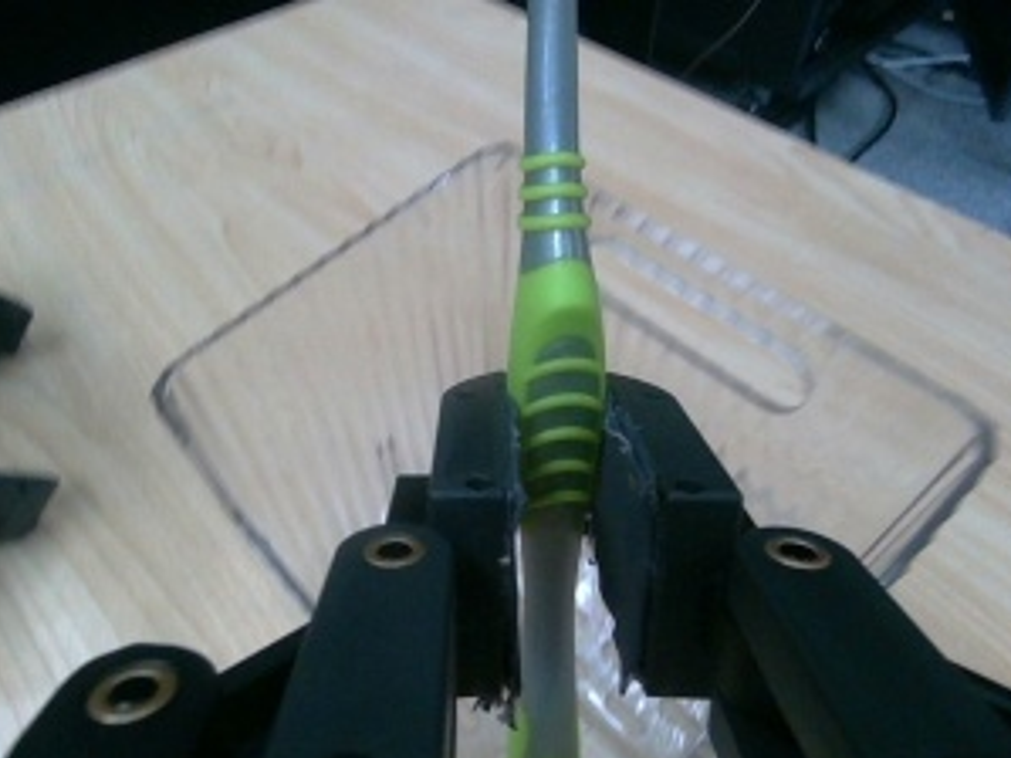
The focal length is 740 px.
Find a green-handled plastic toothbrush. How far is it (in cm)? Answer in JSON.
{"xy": [556, 336], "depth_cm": 9.3}
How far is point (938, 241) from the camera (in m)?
0.32
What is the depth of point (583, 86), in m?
0.41
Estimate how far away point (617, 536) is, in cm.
8.8
